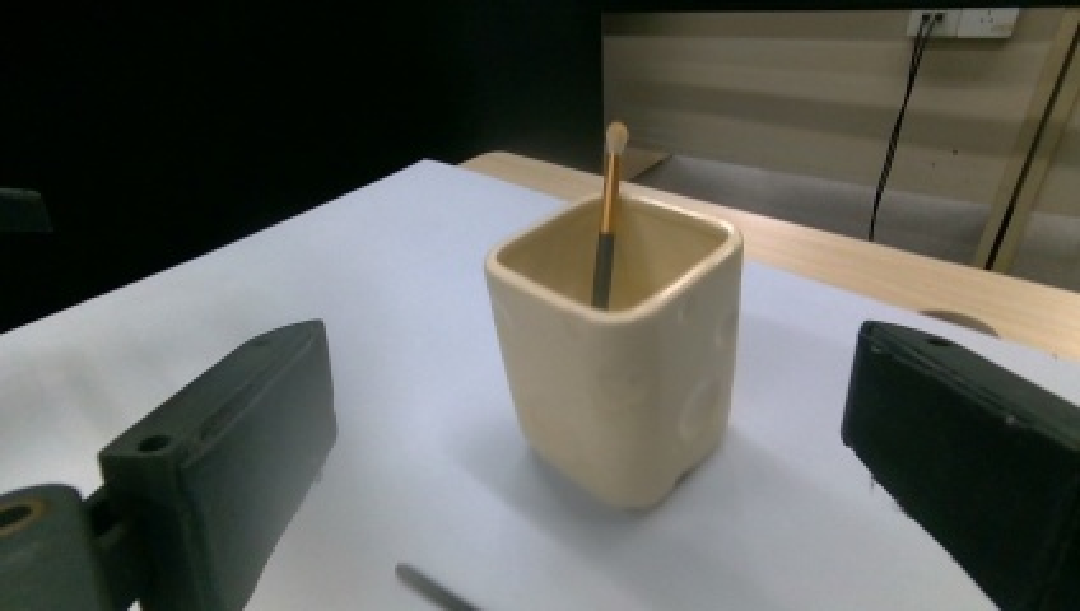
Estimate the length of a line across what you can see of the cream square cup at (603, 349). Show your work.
True size: about 9.7 cm
Endpoints: (501, 344), (734, 357)
Apparent size = sqrt((734 - 501)^2 + (357 - 344)^2) = 233 px
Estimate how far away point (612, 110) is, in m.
1.73
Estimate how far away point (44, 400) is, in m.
0.37
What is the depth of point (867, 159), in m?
1.29
